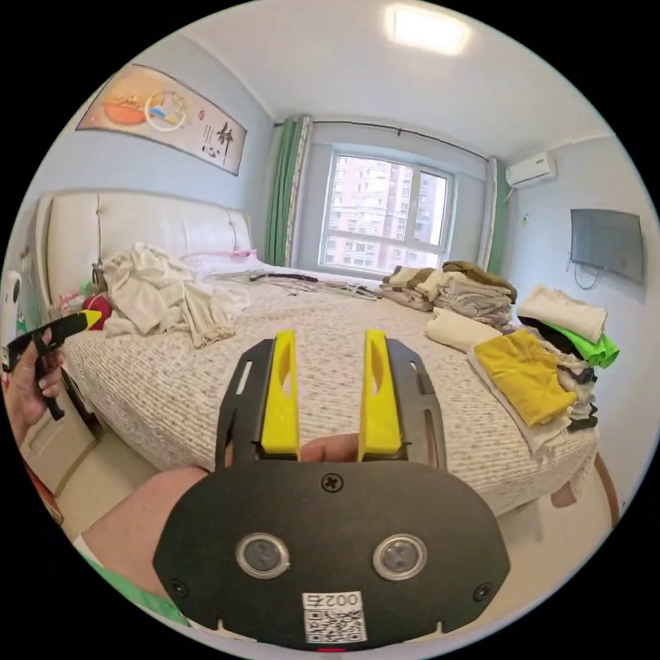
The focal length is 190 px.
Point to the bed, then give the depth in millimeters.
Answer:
(206, 405), 275 millimeters

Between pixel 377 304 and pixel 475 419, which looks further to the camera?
pixel 377 304

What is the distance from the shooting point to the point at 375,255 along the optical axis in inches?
111.00

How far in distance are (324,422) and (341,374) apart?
0.485 feet

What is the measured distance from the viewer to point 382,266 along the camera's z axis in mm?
2876

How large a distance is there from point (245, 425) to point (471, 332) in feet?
2.46

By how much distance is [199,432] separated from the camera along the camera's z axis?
0.24 meters

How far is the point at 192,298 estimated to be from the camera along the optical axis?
52.4 cm

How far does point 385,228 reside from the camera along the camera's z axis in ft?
8.66

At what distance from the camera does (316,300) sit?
3.359 feet

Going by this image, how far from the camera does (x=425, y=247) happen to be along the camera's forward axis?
268.1 centimetres

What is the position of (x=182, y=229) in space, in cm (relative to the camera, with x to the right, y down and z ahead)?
(-113.2, -79.3, 106.6)

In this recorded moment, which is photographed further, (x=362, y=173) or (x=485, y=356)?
(x=362, y=173)

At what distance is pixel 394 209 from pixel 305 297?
8.222 feet

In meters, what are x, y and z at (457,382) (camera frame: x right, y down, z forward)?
(0.313, 0.118, 0.415)

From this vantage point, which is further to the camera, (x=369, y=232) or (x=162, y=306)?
(x=369, y=232)

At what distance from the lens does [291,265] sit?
2630mm

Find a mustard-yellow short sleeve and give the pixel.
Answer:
(526,375)

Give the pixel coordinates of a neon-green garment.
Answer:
[584, 344]

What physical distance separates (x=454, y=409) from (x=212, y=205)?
2.29 m
